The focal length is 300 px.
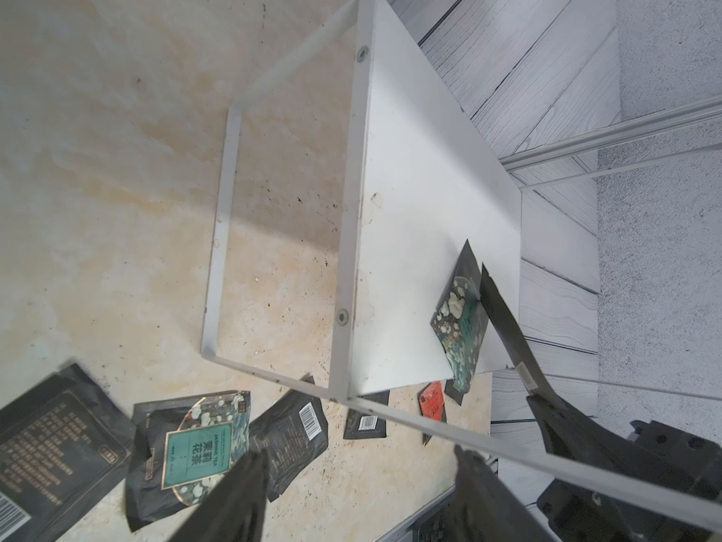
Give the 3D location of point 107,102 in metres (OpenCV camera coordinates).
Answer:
(-0.171, -0.105, 0.204)

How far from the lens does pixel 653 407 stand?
61.9 cm

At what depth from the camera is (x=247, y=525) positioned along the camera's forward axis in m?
0.072

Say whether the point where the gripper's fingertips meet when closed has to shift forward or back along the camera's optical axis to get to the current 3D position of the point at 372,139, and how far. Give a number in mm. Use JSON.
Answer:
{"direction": "forward", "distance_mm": 67}

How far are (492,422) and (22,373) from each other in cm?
88.8

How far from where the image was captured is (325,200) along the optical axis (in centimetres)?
35.3

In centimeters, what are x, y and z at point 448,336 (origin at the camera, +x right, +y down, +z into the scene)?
(6.0, 4.2, 20.8)

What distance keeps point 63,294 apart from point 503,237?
1.163 ft

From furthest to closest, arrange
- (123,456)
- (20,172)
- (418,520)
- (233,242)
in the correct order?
(418,520)
(233,242)
(123,456)
(20,172)

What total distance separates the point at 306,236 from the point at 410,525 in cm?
45.0

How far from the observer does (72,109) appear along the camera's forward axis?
7.48 inches

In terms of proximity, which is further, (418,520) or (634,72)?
(634,72)

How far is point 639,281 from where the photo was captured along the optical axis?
671 mm

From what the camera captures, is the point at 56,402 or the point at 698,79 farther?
the point at 698,79

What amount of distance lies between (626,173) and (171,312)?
92.6 cm

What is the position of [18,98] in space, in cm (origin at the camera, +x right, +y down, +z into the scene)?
(-19.6, -9.2, 17.2)

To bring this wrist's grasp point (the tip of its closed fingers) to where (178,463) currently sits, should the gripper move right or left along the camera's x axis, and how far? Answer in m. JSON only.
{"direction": "left", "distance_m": 0.136}

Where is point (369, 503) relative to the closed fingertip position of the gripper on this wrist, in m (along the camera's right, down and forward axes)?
(0.014, 0.234, 0.297)

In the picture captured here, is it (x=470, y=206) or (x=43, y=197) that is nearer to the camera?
(x=43, y=197)

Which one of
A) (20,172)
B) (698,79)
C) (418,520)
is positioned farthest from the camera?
(698,79)

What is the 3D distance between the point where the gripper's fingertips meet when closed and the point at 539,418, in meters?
0.147

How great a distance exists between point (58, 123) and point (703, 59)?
87.6cm

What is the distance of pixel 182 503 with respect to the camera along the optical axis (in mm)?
219

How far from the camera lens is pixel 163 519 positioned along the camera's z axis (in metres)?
0.212

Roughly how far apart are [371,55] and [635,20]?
0.594 m

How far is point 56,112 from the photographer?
18.4 centimetres

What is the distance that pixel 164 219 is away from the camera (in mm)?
226
